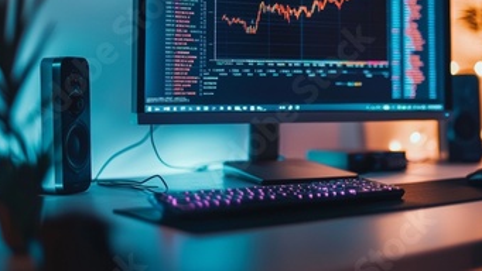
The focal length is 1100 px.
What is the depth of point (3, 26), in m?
1.96
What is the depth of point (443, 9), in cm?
224.0
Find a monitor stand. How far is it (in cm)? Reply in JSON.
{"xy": [273, 164], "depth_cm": 210.2}
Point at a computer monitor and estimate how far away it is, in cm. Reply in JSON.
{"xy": [286, 27], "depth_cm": 205.9}
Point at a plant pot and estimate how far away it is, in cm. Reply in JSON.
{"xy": [19, 219], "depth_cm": 166.1}
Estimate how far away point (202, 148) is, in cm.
222.4
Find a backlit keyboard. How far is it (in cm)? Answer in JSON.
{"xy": [273, 198], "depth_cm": 166.9}
